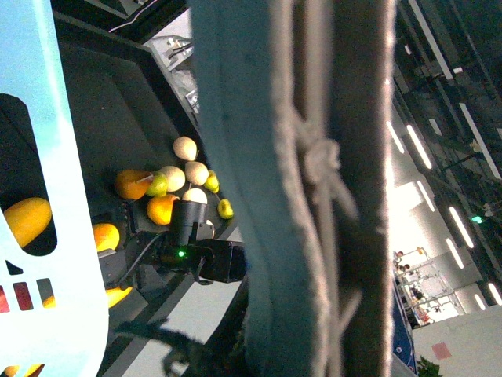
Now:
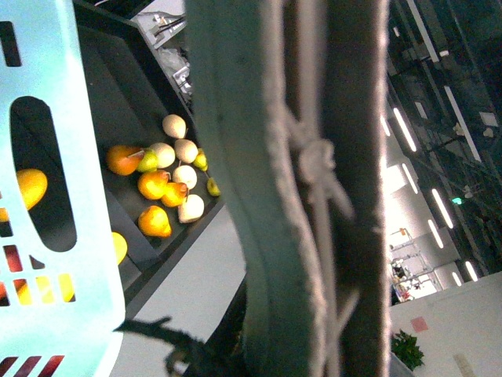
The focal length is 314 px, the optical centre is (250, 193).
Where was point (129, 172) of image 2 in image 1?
[137, 197]
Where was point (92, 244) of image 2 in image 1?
moved
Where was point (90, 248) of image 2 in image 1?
moved
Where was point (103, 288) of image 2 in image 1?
moved
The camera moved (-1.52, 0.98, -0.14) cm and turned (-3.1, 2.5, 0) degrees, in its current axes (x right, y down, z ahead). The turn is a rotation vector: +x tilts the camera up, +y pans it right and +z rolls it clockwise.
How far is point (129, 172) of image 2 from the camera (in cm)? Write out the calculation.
Same point in image 1: (137, 197)
Lens distortion: small
With the camera's turn undone = (137, 197) rotated by (3.1, -2.5, 0) degrees = (121, 180)
Shift in x = 121 - 129 = -8 px, too small to triangulate
Depth ≈ 71.5 cm
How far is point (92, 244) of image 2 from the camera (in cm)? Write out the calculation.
Same point in image 1: it moved, so can't triangulate
Depth ≈ 20.7 cm
